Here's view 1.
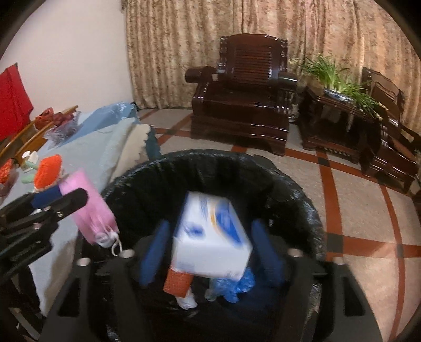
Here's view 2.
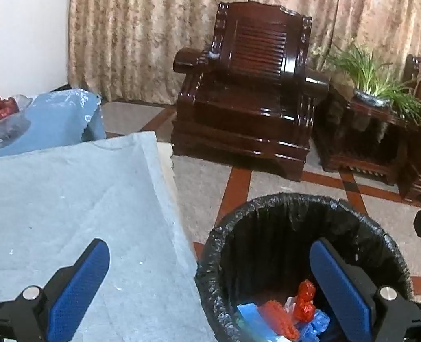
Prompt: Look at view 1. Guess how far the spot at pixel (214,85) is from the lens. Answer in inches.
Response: 49.7in

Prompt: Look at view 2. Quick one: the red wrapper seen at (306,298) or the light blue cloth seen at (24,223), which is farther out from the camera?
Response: The red wrapper

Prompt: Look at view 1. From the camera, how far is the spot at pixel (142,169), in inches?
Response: 10.6in

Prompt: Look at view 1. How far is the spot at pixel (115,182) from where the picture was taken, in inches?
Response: 9.6in

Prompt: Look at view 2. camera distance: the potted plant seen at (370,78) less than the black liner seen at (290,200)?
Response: Nope

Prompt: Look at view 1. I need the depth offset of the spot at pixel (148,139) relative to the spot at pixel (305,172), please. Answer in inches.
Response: -19.0in

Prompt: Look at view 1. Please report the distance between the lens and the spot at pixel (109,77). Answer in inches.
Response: 64.4in

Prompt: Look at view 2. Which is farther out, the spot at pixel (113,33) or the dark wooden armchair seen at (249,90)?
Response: The spot at pixel (113,33)

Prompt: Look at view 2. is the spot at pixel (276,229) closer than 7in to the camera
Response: Nope

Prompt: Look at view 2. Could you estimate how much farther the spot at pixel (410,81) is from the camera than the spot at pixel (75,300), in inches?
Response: 54.4in

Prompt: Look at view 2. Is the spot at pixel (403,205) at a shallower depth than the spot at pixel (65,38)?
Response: Yep

